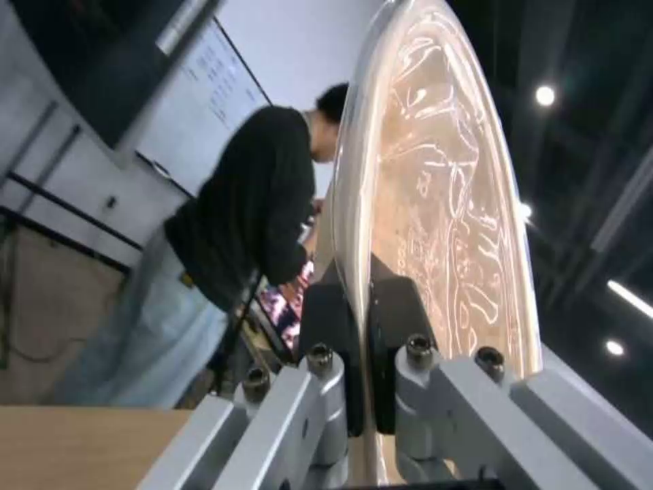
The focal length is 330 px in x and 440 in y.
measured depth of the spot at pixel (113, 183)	96 inches
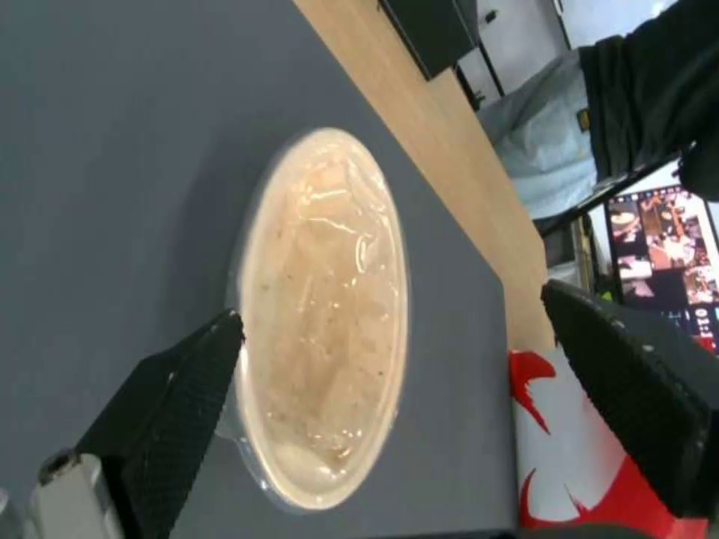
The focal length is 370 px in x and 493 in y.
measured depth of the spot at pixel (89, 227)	8 inches
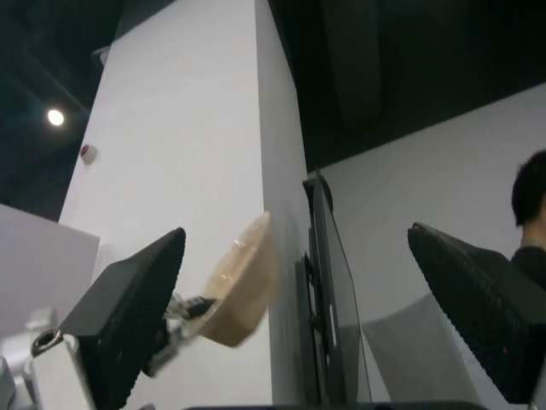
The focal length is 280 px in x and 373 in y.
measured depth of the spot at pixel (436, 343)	52 inches
